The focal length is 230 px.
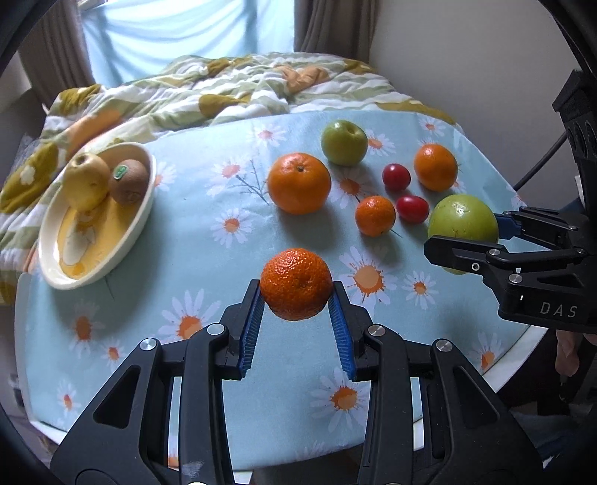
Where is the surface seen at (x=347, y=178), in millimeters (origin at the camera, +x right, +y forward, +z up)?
(57, 248, 56)

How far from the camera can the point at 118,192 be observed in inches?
7.22

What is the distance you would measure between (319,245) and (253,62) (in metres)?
1.00

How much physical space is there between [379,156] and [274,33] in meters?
1.39

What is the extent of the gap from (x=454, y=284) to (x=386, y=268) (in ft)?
0.26

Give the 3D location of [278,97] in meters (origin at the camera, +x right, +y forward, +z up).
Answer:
(-0.055, 0.639, 0.412)

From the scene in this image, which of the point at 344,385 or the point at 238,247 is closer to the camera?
the point at 344,385

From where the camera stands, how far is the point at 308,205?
0.20m

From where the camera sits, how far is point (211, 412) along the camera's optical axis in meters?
0.04

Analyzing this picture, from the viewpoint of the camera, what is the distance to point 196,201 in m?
0.22

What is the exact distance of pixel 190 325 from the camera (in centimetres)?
15.9

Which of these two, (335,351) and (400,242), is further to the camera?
(400,242)

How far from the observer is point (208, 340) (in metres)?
0.07

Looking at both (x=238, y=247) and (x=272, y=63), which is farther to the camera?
(x=272, y=63)

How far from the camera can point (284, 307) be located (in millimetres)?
101

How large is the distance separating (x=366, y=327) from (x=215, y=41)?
154.7cm

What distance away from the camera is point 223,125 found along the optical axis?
0.29 m

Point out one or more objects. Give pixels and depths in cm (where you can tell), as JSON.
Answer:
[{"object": "yellow apple", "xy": [85, 181]}, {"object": "small mandarin", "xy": [296, 284], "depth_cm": 10.0}, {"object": "cream bowl", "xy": [138, 224], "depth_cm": 17.1}, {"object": "daisy tablecloth", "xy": [209, 261], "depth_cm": 19.0}]
